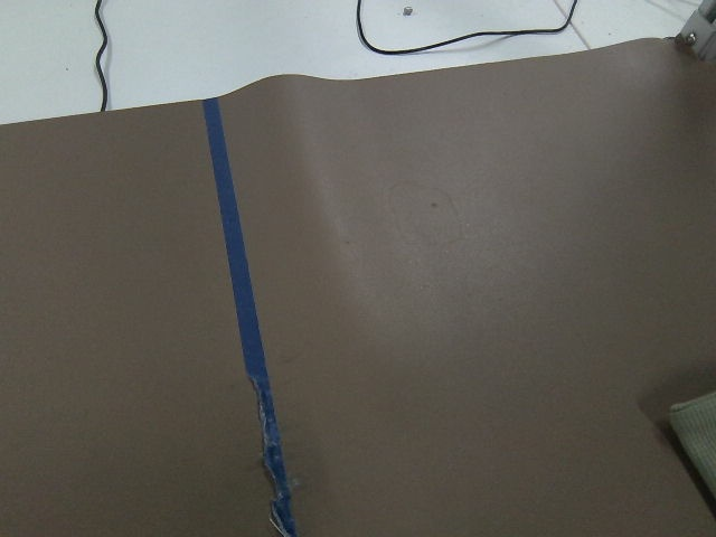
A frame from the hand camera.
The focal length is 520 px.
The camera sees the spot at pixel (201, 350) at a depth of 10.3 inches.
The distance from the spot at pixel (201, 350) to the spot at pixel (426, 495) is 5.0 inches.
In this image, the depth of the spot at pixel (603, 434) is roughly 9.9 inches.
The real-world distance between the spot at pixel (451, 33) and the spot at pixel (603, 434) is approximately 18.5 inches.
